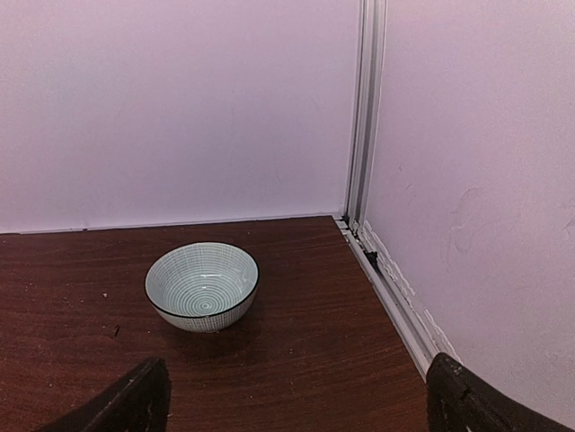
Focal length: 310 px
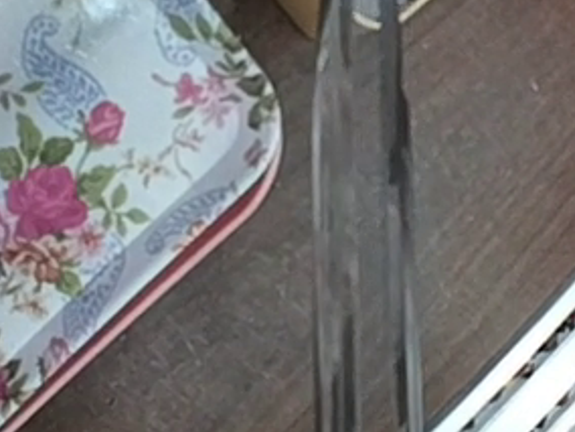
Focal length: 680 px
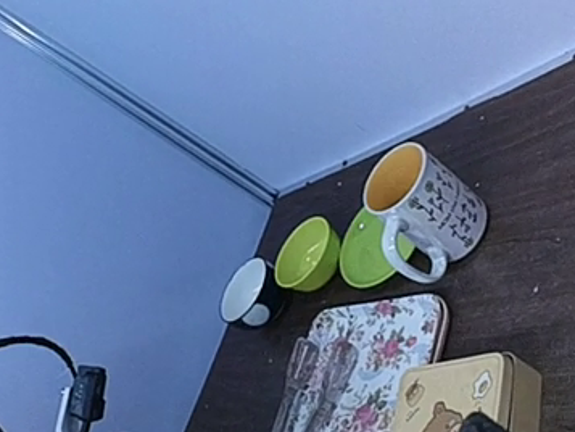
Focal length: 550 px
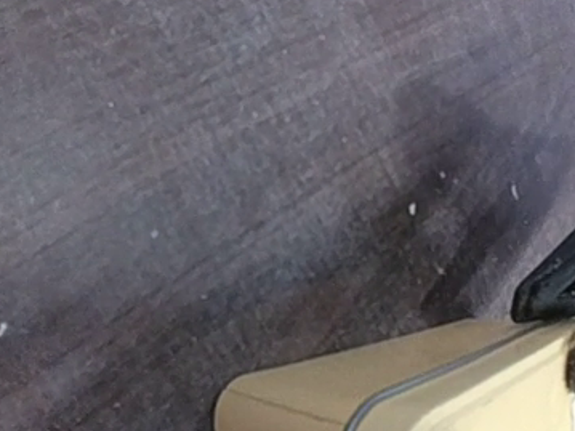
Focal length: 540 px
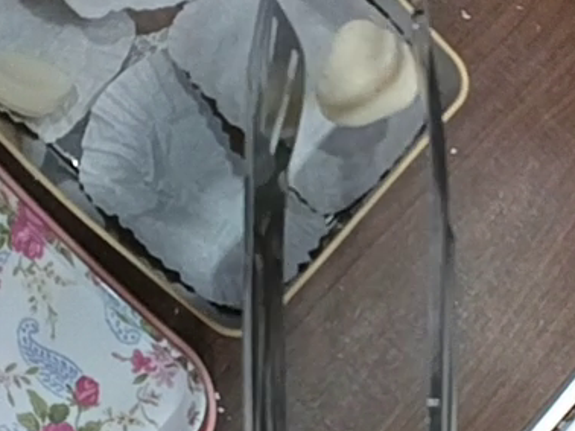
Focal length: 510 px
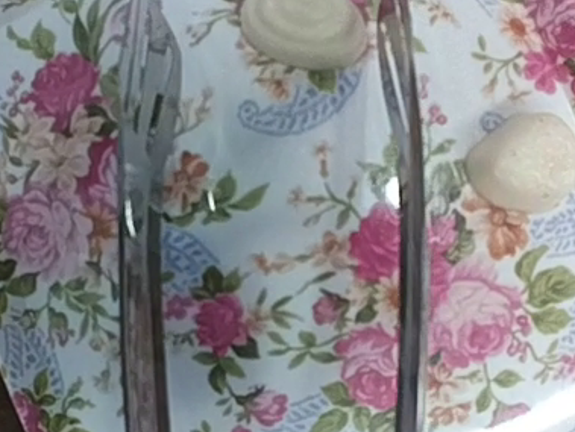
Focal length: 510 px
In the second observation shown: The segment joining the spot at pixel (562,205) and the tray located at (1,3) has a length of 22 cm.
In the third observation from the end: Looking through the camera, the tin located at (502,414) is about 10 cm away.
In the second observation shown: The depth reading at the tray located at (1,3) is 19 cm.
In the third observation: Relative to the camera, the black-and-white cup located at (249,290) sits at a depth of 82 cm.
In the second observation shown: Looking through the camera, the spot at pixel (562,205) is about 26 cm away.
